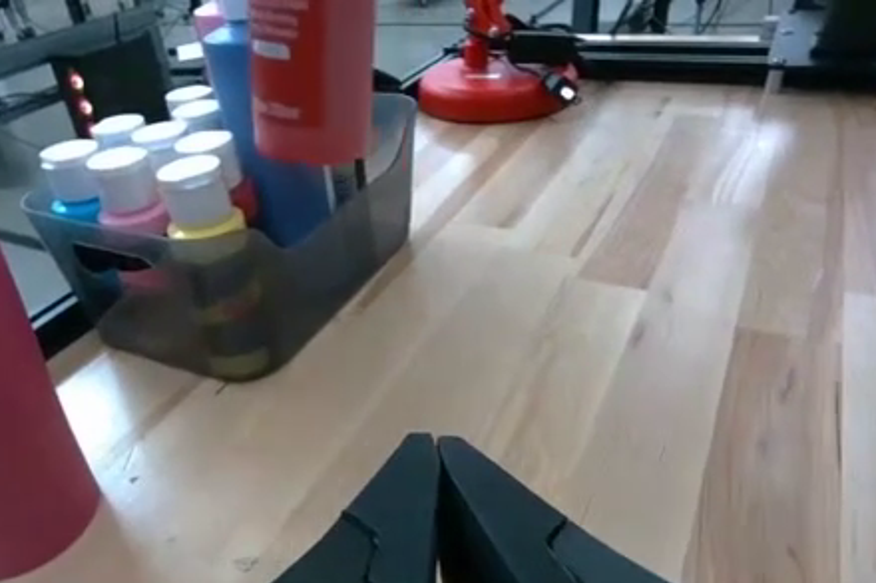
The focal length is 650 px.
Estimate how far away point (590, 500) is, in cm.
23.8
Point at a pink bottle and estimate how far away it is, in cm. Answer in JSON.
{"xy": [204, 142], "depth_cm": 29.2}
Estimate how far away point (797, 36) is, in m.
0.60
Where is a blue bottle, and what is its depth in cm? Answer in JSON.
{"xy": [293, 192], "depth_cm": 31.6}
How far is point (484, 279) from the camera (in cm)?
36.9
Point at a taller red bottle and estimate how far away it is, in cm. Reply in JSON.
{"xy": [311, 32], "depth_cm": 24.4}
